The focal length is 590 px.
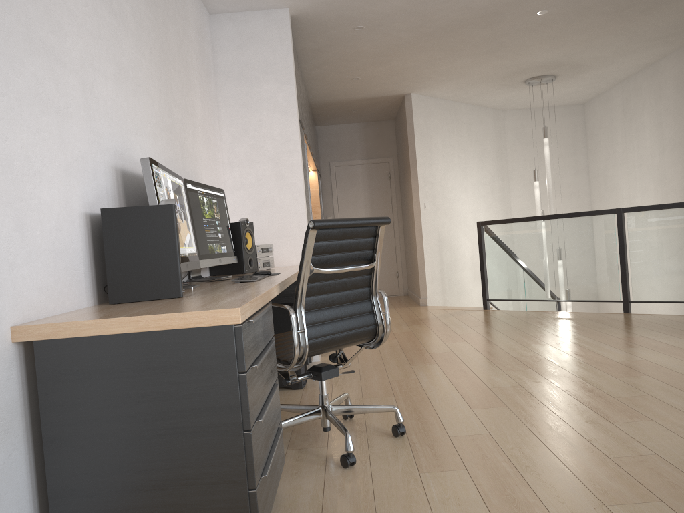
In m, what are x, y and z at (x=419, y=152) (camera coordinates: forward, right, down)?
(7.54, 0.99, -1.32)

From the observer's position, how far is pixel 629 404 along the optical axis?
9.39ft

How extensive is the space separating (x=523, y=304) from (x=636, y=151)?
2.48m

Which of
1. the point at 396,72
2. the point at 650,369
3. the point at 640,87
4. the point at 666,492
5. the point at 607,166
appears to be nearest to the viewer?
the point at 666,492

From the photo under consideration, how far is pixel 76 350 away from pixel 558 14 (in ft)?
16.3

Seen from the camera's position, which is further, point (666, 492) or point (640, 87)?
point (640, 87)

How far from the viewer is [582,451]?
2.33 m

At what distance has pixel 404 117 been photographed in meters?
7.76

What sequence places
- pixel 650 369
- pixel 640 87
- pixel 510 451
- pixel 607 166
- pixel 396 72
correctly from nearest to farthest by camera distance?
pixel 510 451 < pixel 650 369 < pixel 396 72 < pixel 640 87 < pixel 607 166

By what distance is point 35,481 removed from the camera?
159 centimetres

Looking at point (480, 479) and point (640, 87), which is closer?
point (480, 479)

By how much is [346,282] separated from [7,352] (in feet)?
4.52

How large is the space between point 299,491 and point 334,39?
4164 millimetres

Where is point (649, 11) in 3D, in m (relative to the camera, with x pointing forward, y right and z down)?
(5.22, 2.71, -2.16)

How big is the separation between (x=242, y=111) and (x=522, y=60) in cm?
348

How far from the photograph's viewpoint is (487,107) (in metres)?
8.70

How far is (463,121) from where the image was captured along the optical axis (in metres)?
8.27

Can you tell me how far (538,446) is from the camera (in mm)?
2414

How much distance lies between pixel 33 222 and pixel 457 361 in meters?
3.08

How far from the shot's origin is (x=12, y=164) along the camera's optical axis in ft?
5.25

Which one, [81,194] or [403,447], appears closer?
[81,194]

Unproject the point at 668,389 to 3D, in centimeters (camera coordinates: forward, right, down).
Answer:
(305, 168, 69)

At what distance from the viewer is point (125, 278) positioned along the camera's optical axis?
201cm
